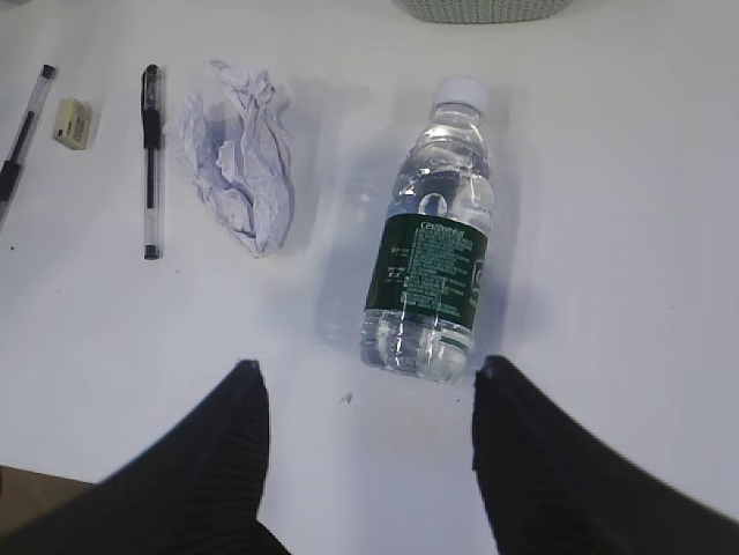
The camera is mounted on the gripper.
<question>what depth is the waste paper seen at (245, 157) at
I need it in centimetres.</question>
<answer>Its depth is about 34.3 cm.</answer>
<question>Is it the case that the small eraser seen at (73, 121) is closer to the camera than the surface at (350, 352)?</question>
<answer>no</answer>
<question>If you stretched a string from the small eraser seen at (73, 121) straight to the waste paper seen at (245, 157), how long would it be? I need it in centimetres.</question>
<answer>Roughly 16.2 cm.</answer>
